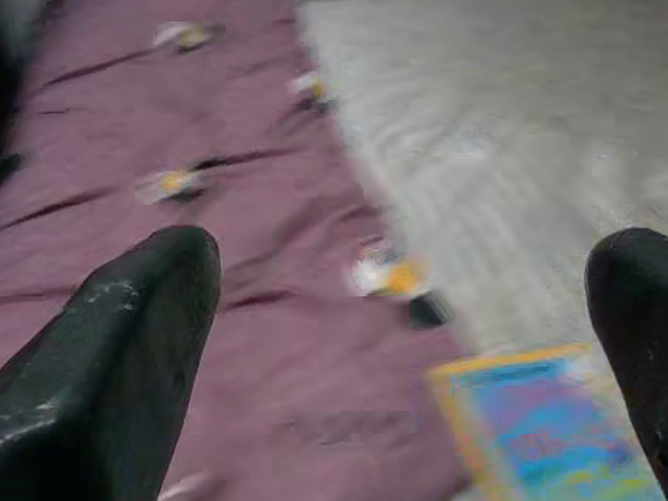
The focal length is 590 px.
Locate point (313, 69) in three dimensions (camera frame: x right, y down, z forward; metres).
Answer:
(-0.032, -0.296, 0.946)

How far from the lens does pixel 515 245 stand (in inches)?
24.22

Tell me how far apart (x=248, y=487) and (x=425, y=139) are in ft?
1.791

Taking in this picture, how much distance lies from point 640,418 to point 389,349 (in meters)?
0.402

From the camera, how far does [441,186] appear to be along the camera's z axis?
0.704 meters

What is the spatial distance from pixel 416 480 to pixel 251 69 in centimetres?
69.5

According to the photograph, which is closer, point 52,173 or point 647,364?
point 647,364

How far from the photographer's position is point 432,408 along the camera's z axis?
0.433 m

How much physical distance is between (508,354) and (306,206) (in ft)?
0.832

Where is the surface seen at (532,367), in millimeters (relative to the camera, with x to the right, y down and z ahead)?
(164, 96, 476)

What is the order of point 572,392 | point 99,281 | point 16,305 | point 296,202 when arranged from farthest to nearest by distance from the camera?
1. point 296,202
2. point 16,305
3. point 572,392
4. point 99,281

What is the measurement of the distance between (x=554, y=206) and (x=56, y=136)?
0.641m

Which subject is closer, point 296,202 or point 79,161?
point 296,202

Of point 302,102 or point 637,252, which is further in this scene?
point 302,102

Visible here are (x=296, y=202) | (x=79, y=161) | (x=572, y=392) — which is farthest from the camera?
(x=79, y=161)

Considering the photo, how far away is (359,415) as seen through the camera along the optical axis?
1.351 ft

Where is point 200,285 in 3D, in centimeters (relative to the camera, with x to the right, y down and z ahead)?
(-2.1, 0.6, 9.6)

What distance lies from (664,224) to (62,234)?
0.652m

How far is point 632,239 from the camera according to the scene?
0.088 metres

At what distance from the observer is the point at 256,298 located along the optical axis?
0.528m

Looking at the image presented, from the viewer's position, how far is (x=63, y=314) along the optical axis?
0.070 meters

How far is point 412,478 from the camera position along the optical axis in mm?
386

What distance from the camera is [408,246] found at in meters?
0.620
